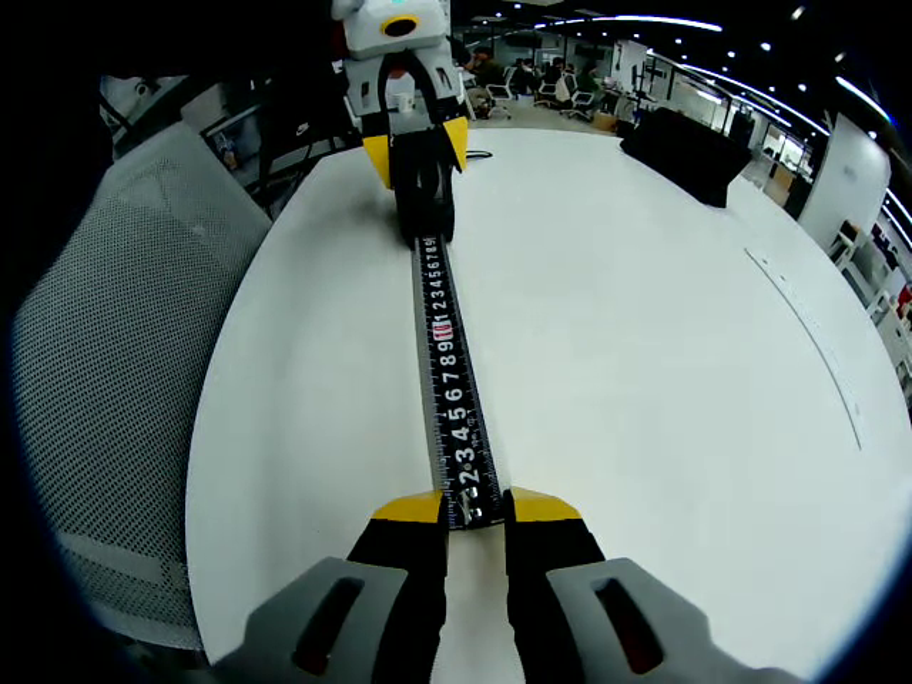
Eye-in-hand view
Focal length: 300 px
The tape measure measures 2.5 cm across.
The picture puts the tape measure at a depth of 11.6 cm.
